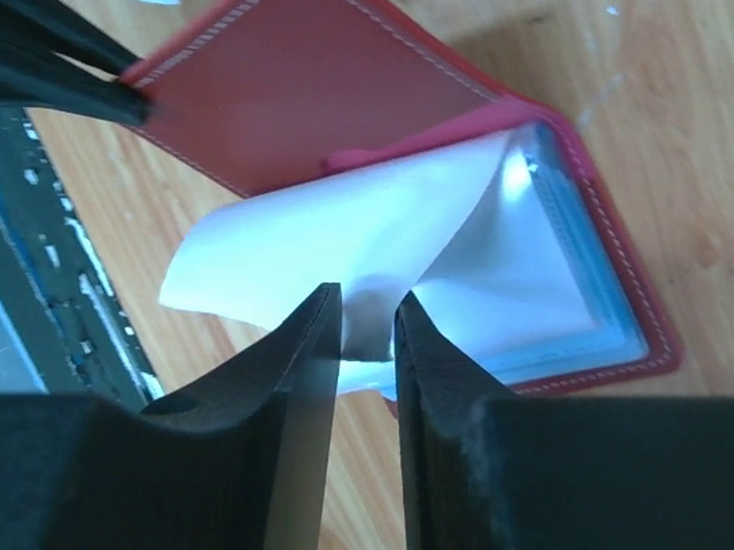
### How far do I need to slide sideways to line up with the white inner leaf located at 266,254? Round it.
1 in left

